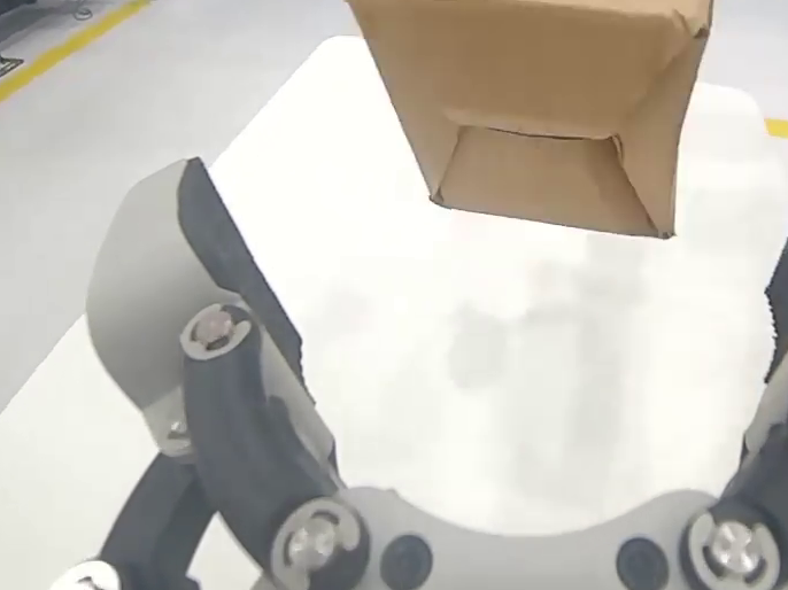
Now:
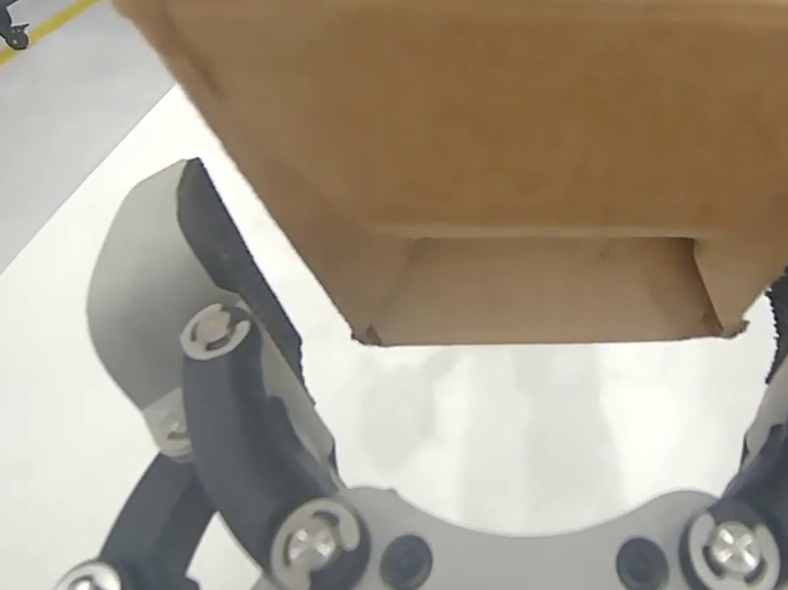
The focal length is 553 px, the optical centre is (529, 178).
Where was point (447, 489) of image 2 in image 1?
[506, 418]
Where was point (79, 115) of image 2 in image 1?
[202, 64]
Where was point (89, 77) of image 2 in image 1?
[212, 30]
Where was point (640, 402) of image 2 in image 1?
[669, 377]
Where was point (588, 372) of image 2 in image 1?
[629, 346]
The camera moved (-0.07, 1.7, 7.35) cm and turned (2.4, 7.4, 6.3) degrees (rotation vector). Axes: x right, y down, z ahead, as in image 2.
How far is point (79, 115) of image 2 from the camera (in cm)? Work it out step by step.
Match in image 1: (202, 64)
Lens distortion: too large to triangulate
Depth: about 164.3 cm
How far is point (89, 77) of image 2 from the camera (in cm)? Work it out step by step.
Match in image 1: (212, 30)
Lens distortion: too large to triangulate
Depth: about 182.5 cm
